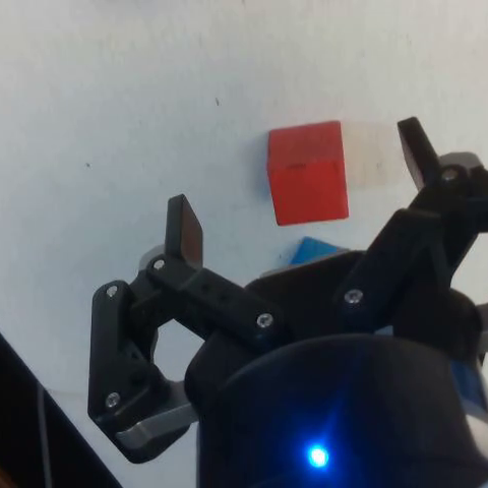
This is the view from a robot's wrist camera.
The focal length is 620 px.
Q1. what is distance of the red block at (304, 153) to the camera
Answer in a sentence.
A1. It's roughly 15.7in from the lens.

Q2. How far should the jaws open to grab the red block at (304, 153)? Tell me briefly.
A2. About 1.8in, judging by the image.

